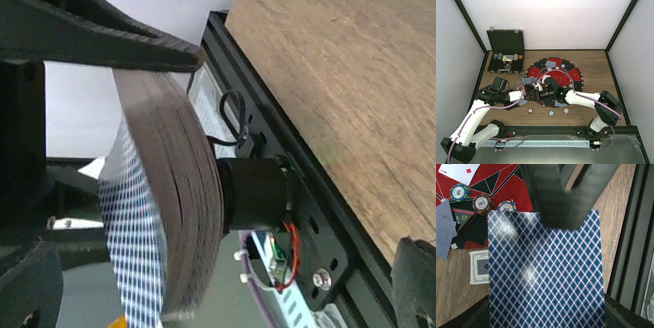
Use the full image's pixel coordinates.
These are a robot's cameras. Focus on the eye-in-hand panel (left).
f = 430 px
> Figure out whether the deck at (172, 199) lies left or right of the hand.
Left
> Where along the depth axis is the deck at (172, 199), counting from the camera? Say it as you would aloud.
Ten centimetres
